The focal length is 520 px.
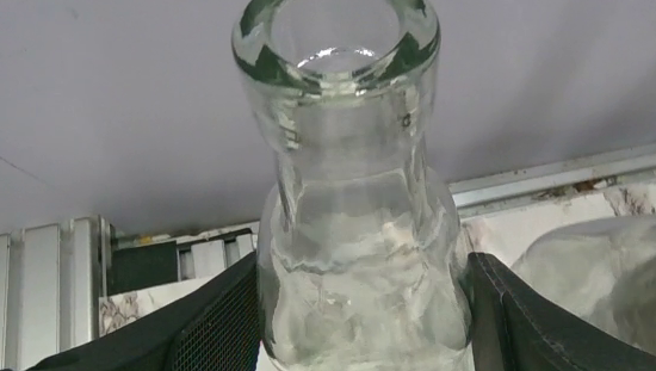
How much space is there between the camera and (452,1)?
21.2 cm

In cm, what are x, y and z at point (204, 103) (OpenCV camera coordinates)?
(-5.6, -3.8, 25.0)

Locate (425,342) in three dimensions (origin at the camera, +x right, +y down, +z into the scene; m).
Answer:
(0.025, 0.040, 0.127)

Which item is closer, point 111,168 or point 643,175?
point 111,168

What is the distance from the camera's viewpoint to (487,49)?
24.3 cm

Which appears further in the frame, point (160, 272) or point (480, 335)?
point (160, 272)

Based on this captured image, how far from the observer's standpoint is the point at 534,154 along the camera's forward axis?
0.355 metres

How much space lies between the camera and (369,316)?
0.395 feet

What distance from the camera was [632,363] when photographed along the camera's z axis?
65mm

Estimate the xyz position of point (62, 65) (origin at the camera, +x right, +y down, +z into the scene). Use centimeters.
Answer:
(-10.2, -4.7, 21.6)

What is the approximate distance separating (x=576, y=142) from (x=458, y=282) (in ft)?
0.888

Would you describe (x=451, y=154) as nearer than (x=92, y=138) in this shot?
No

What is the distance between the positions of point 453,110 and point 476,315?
0.604ft

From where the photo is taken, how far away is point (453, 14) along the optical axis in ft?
0.719

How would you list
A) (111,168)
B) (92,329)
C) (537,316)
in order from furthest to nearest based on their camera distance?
(92,329) > (111,168) > (537,316)

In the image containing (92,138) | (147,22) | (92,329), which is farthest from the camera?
(92,329)

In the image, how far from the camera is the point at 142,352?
8.1cm

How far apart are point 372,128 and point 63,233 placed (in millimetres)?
311

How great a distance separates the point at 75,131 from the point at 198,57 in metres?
0.077

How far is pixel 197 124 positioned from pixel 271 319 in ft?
0.527

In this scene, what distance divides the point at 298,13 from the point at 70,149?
0.208 meters

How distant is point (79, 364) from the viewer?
0.075 meters

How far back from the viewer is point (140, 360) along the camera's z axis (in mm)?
77
